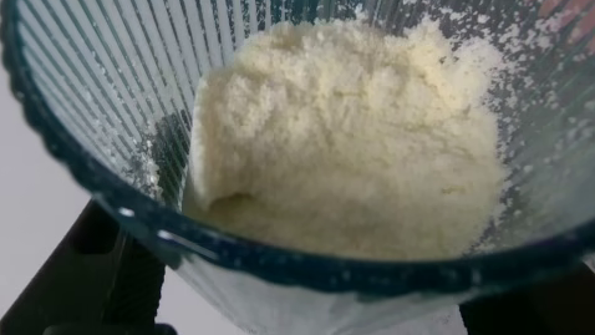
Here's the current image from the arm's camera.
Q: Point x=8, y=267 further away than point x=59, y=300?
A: Yep.
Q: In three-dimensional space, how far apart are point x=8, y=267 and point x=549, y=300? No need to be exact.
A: The segment joining point x=8, y=267 and point x=549, y=300 has a length of 51cm.
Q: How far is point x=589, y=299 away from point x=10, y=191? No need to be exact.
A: Between point x=589, y=299 and point x=10, y=191, the distance is 51cm.
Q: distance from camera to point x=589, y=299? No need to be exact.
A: The camera sees point x=589, y=299 at a depth of 8cm.
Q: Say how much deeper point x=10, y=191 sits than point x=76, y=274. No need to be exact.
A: The distance from the camera to point x=10, y=191 minus the distance to point x=76, y=274 comes out to 35cm.
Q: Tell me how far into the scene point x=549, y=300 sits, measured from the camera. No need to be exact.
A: Looking through the camera, point x=549, y=300 is about 8cm away.
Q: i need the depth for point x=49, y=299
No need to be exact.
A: The range from the camera to point x=49, y=299 is 7cm.
